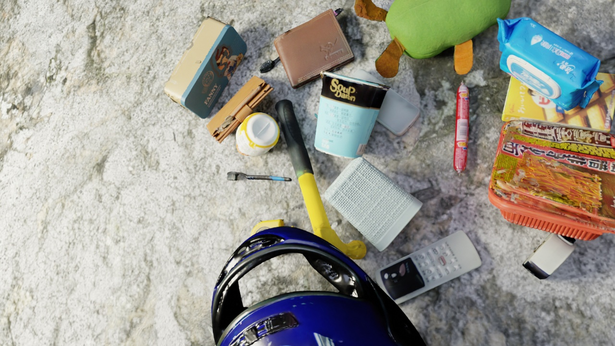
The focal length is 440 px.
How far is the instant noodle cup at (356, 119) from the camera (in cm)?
69.1
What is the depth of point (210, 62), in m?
0.783
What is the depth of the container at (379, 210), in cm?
64.2
